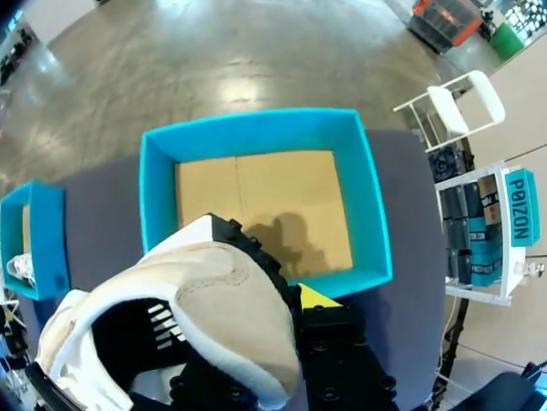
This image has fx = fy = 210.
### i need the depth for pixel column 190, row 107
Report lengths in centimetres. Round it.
Somewhere near 129 cm.

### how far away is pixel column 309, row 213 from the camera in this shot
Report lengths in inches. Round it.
Maybe 17 in.

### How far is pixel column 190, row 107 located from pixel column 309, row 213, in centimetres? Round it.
I get 130 cm.

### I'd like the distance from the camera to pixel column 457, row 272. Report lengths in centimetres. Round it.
Approximately 99 cm.

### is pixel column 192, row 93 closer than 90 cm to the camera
no

